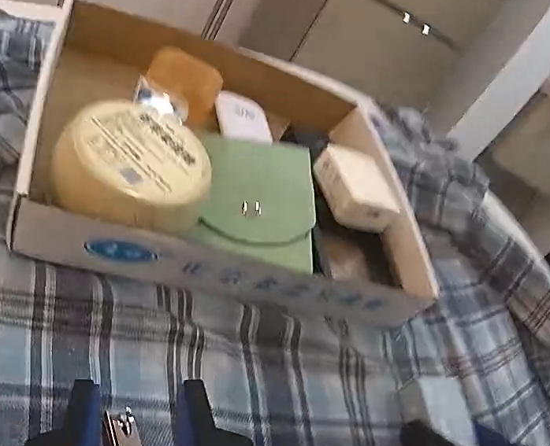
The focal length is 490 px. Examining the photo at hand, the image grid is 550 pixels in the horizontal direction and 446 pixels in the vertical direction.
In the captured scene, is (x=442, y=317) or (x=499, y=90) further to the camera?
(x=499, y=90)

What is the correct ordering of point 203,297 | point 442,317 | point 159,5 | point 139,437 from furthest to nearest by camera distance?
point 159,5 > point 442,317 > point 203,297 > point 139,437

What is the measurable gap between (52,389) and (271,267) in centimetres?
10.9

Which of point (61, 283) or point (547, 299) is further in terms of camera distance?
point (547, 299)

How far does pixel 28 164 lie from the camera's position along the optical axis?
0.172 m

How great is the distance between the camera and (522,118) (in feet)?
6.068

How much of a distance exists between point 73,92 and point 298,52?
47.00 inches

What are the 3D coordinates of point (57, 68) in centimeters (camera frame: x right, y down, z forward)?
(-13.3, -10.3, 27.7)

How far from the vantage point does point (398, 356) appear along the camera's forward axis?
292 mm

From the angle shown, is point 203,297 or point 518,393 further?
point 518,393

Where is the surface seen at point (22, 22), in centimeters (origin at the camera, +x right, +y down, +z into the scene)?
(-17.2, -15.2, 29.6)

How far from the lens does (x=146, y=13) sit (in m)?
1.606

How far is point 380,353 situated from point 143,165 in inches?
7.14

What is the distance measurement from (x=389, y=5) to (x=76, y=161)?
132.9 centimetres

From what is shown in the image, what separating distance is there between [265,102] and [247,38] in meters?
1.471

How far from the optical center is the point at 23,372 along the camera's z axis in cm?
16.2

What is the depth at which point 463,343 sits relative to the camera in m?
0.349

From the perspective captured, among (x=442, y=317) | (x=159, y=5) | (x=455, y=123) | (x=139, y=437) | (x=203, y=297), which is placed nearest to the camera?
(x=139, y=437)

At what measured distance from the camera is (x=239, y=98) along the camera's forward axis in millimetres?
343

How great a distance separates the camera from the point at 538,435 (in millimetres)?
341

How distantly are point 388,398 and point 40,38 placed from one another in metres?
0.325

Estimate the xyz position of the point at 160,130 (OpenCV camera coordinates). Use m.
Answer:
(-0.052, -0.043, 0.218)

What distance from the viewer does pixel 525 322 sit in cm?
40.5
